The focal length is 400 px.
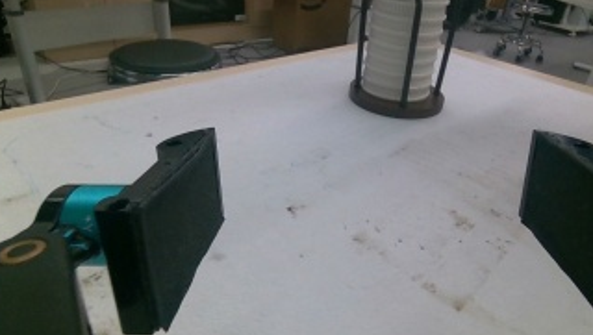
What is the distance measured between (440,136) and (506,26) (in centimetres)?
409.9

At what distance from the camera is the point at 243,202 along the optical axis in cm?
28.0

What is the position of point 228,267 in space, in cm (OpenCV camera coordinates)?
(-3.6, 5.5, 23.0)

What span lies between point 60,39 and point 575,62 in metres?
3.631

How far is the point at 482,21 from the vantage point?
3.849 m

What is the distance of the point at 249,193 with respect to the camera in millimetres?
290

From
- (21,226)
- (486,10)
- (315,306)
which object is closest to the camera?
(315,306)

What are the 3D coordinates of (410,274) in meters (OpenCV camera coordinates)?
(0.065, 0.061, 0.227)

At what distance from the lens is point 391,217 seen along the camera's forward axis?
0.889 ft

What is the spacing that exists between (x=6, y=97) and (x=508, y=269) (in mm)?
2160

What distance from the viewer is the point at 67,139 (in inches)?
13.53

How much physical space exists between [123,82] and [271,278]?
1.122 meters

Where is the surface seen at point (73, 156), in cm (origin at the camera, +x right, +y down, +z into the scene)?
(-16.8, -0.9, 32.2)

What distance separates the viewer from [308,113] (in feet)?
1.340

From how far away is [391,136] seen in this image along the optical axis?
14.82 inches

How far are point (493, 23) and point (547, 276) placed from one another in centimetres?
432.4

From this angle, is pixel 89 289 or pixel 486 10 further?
pixel 486 10

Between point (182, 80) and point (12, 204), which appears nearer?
point (12, 204)

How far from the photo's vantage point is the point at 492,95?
489mm

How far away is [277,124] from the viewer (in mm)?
386

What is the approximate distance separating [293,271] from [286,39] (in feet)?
9.106

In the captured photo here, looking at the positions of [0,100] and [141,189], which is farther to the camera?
[0,100]

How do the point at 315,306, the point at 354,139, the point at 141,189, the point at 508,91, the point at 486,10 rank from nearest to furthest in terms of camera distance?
the point at 141,189 < the point at 315,306 < the point at 354,139 < the point at 508,91 < the point at 486,10
